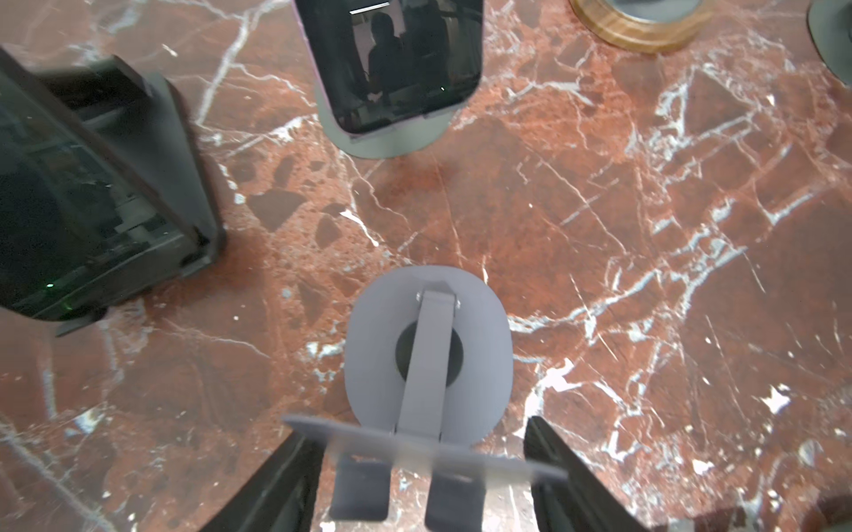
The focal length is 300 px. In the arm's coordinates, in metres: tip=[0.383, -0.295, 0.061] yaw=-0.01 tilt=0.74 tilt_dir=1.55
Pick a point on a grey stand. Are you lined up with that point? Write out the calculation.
Grey stand: pixel (406, 137)
Where the gripper would land, going straight down: (421, 409)
Gap right in the picture ~ -0.007 m
Gap up in the picture ~ 0.138 m
Picture right, in the arm's axes = (cos(yaw), sin(yaw)) = (cos(-0.01), sin(-0.01)) = (1.000, -0.010)
Picture up, in the arm's axes = (-sin(yaw), cos(yaw)) = (0.010, 1.000)
Move = gap right * picture right + gap up * picture up = -0.007 * (1.000, -0.010) + 0.138 * (0.010, 1.000) = (-0.006, 0.138) m
Target = tip + move = (0.383, -0.295) + (-0.006, 0.138) = (0.377, -0.157) m
Length of the move = sqrt((-0.006)**2 + 0.138**2) = 0.138 m
Lined up (within 0.02 m)? 0.138 >= 0.02, so no
